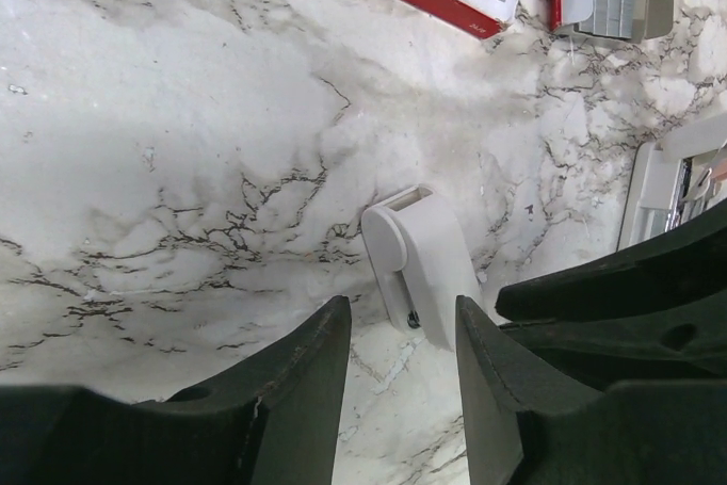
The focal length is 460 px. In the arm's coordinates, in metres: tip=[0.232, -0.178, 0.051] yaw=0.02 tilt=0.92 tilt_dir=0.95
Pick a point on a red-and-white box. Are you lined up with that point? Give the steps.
Red-and-white box: at (474, 7)
Where the gripper would land if it went straight down: (339, 281)
Offset right in the image ≈ 0.051 m
Offset up in the image ≈ 0.105 m
Image right, in the arm's axes = (cos(yaw), sin(yaw)) = (cos(0.02), sin(0.02)) = (1.000, 0.020)
Image up, in the arm's axes = (-sin(yaw), cos(yaw)) = (-0.020, 1.000)
Move = offset right × image right + offset up × image up = 0.051 × (1.000, 0.020) + 0.105 × (-0.020, 1.000) = (0.049, 0.106) m
Goal = tip + move = (0.232, -0.178) + (0.049, 0.106) = (0.281, -0.072) m
Distance to move = √(0.049² + 0.106²) = 0.117 m
Lined up (within 0.02 m)? 0.117 ≥ 0.02, so no
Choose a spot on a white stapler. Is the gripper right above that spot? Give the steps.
White stapler: at (415, 242)
Where the gripper would land if it went straight down: (339, 281)
Offset right in the image ≈ 0.012 m
Offset up in the image ≈ 0.018 m
Image right, in the arm's axes = (cos(yaw), sin(yaw)) = (cos(0.02), sin(0.02)) = (1.000, 0.020)
Image up, in the arm's axes = (-sin(yaw), cos(yaw)) = (-0.020, 1.000)
Move = offset right × image right + offset up × image up = 0.012 × (1.000, 0.020) + 0.018 × (-0.020, 1.000) = (0.012, 0.018) m
Goal = tip + move = (0.232, -0.178) + (0.012, 0.018) = (0.244, -0.160) m
Distance to move = √(0.012² + 0.018²) = 0.022 m
Lined up (within 0.02 m)? 0.022 ≥ 0.02, so no
